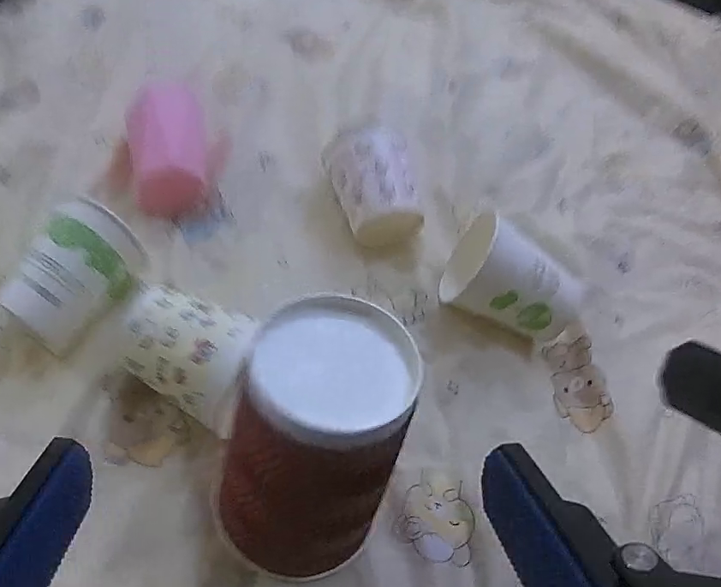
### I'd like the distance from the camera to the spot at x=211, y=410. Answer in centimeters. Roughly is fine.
about 25 cm

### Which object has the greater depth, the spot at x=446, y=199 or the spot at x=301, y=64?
the spot at x=301, y=64

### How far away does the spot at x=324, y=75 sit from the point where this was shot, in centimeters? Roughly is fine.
about 52 cm

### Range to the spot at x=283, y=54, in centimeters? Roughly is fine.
about 54 cm

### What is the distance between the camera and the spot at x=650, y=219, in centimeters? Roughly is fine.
about 47 cm

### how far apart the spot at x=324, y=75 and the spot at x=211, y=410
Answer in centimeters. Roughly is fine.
about 40 cm

